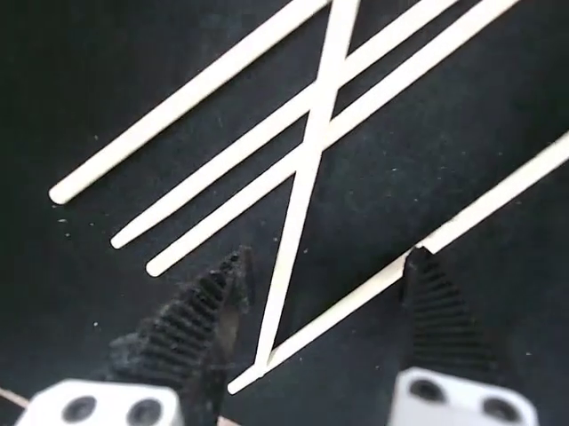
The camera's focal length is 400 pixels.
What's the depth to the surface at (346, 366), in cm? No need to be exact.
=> Approximately 16 centimetres
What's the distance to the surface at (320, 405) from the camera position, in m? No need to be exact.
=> Approximately 0.17 metres
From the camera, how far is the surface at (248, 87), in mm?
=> Approximately 121 millimetres
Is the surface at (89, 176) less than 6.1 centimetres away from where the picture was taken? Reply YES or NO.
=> NO
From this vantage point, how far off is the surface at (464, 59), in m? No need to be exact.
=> Approximately 0.12 metres
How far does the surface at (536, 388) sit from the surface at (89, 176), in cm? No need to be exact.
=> Approximately 20 centimetres
